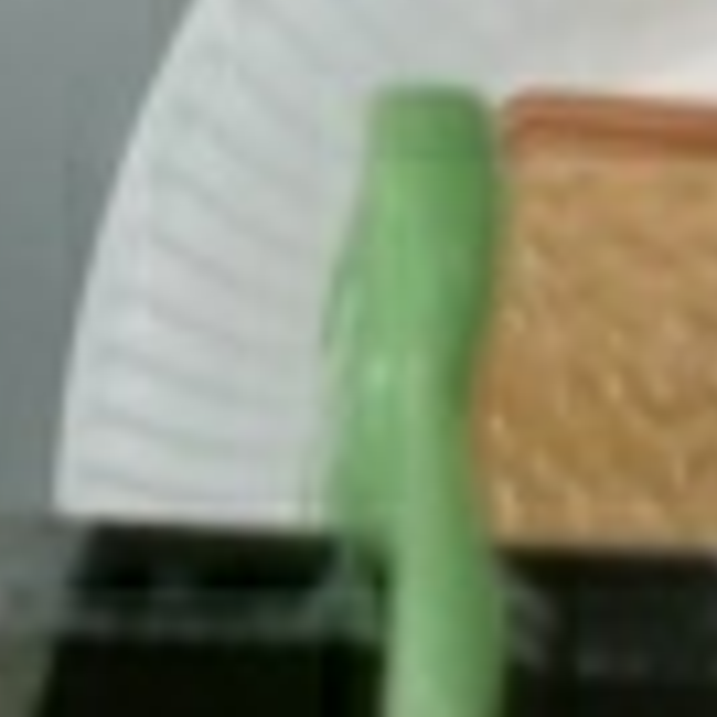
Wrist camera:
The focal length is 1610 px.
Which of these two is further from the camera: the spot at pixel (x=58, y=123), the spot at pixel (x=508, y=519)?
The spot at pixel (x=58, y=123).
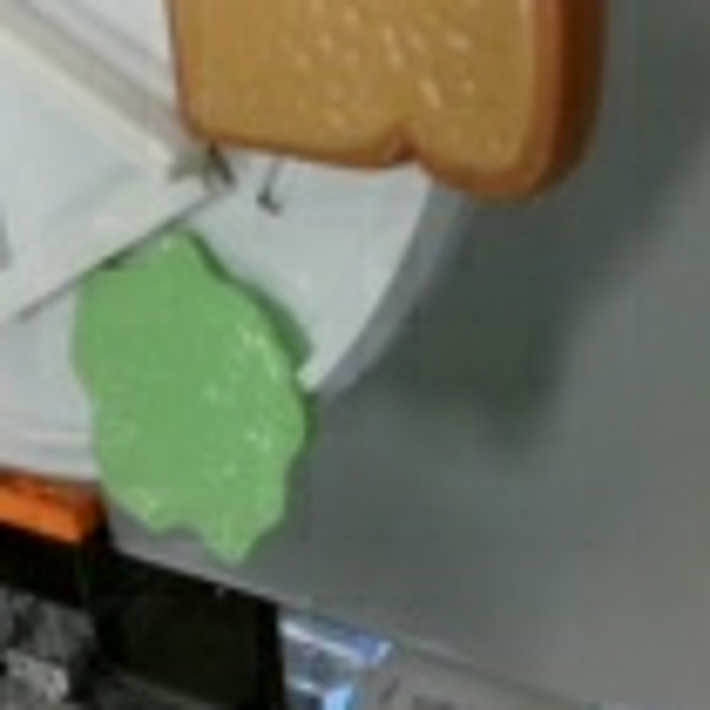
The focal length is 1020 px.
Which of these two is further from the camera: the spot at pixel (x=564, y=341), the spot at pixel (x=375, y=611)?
The spot at pixel (x=375, y=611).
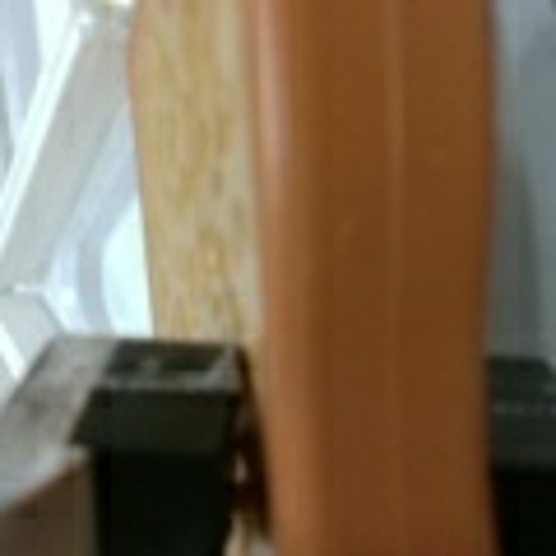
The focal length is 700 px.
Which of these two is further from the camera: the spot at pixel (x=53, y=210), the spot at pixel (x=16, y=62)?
The spot at pixel (x=16, y=62).
